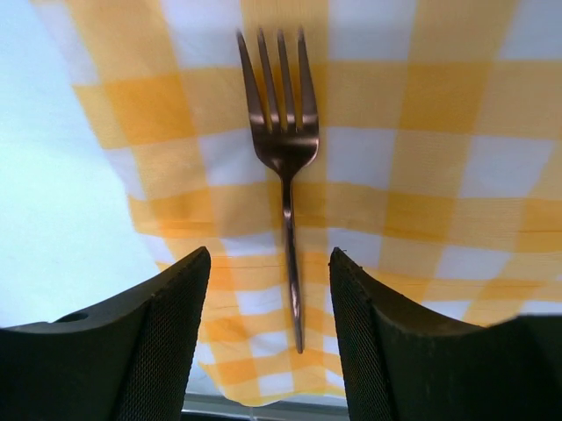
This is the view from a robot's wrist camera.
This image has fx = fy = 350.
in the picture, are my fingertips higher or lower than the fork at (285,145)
lower
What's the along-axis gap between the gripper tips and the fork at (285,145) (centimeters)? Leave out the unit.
2.8
